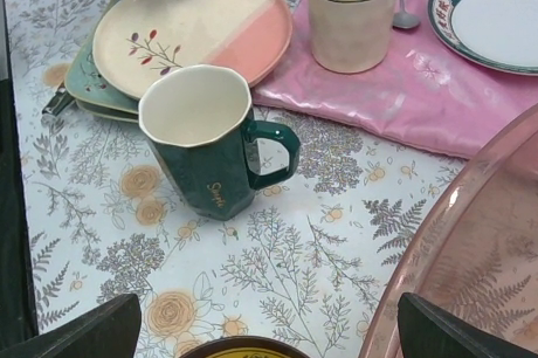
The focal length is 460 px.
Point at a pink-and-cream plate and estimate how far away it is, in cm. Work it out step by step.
Location: (220, 18)
Edge pixels: (94, 42), (291, 20)
Size in the image = sqrt((291 - 94)^2 + (42 - 20)^2) = 198 px
True size: about 20.8 cm
Distance from the camera = focal length * true size / size in the image = 460 * 20.8 / 198 = 48.3 cm
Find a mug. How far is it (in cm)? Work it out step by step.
Location: (197, 121)
Edge pixels: (173, 71), (254, 190)
Size in the image = sqrt((254 - 173)^2 + (190 - 71)^2) = 144 px
True size: about 11.1 cm
Distance from the camera = focal length * true size / size in the image = 460 * 11.1 / 144 = 35.5 cm
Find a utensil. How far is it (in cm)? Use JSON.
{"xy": [405, 19], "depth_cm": 50.6}
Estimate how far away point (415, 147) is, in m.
0.430
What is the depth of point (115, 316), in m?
0.126
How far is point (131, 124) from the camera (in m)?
0.489
